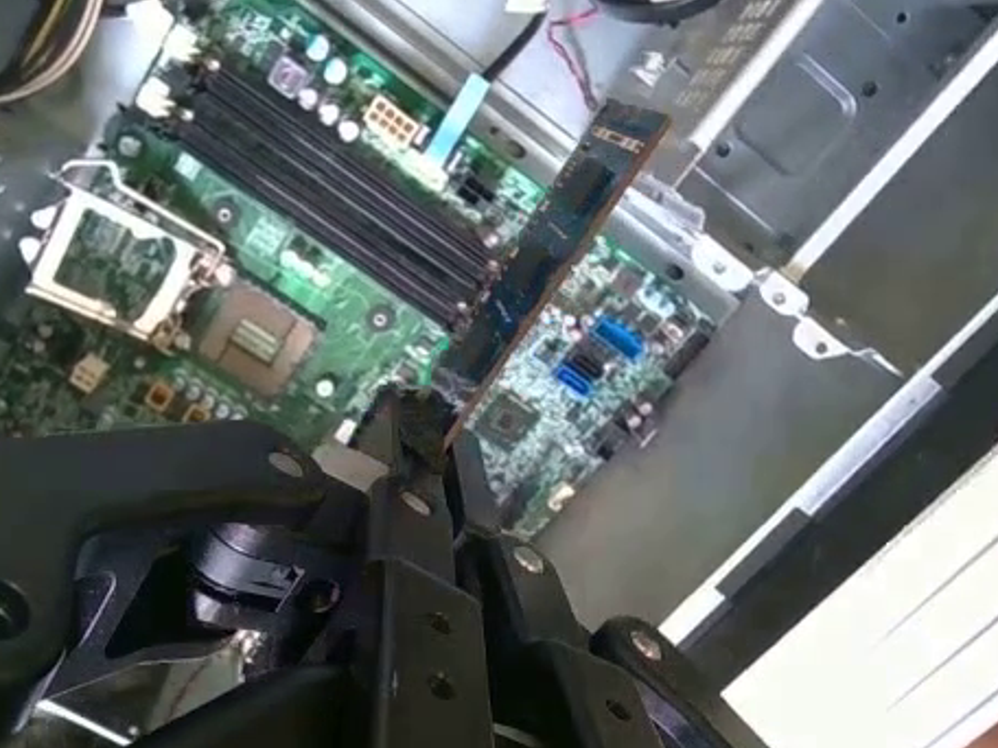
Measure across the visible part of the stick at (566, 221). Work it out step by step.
Real span ~ 5.7 cm
Edge pixels: (449, 401), (639, 109)
Apparent span = sqrt((639 - 449)**2 + (401 - 109)**2) = 348 px
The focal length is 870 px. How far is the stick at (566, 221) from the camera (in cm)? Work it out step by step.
Depth = focal length * real span / apparent span = 870 * 5.7 / 348 = 14.2 cm
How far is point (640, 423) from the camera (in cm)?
37.3
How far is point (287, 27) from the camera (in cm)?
31.5
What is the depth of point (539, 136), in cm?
34.4
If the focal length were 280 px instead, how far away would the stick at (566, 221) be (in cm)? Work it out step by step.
Depth = focal length * real span / apparent span = 280 * 5.7 / 348 = 4.6 cm
